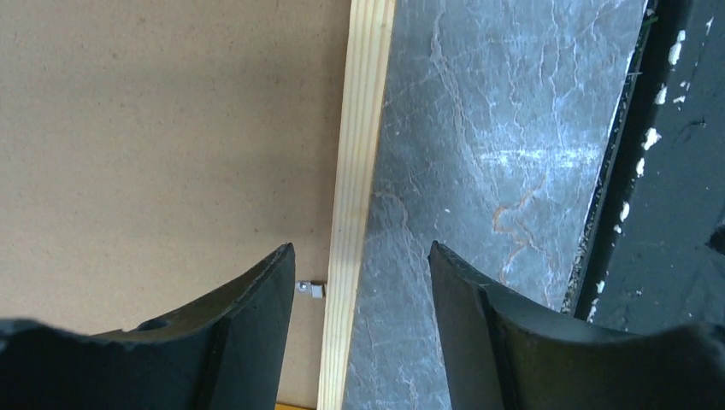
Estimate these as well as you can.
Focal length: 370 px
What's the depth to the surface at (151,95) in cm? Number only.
16.3
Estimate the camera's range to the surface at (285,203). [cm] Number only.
18.2
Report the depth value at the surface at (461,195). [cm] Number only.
17.0
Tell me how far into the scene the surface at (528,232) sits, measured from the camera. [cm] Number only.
17.5
